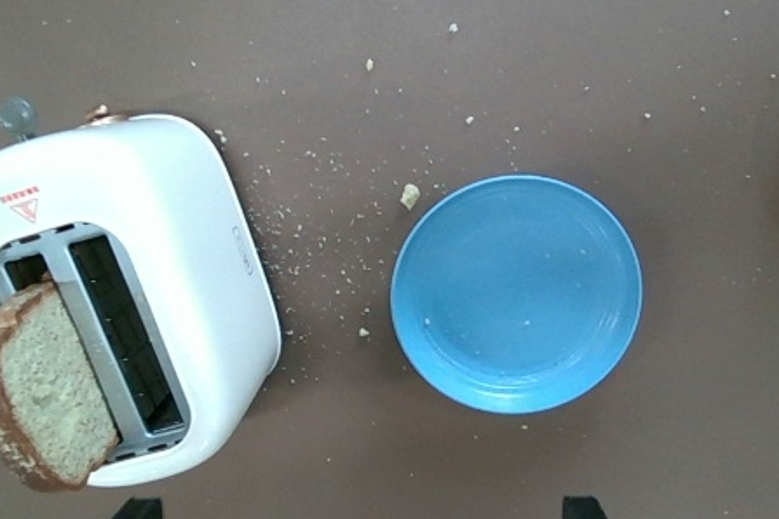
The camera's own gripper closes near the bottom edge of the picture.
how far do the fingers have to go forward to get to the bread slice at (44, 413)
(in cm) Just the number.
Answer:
19.3
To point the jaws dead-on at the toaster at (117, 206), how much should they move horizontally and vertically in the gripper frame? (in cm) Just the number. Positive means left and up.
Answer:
15.4, 7.1
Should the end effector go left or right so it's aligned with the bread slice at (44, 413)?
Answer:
left
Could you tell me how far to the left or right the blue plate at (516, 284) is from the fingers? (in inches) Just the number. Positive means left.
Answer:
-3.8
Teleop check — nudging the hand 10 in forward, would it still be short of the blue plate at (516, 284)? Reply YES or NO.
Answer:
YES
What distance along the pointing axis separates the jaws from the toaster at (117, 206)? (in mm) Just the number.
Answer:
223
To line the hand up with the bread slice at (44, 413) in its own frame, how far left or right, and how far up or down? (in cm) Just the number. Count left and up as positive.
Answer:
18.5, -3.9
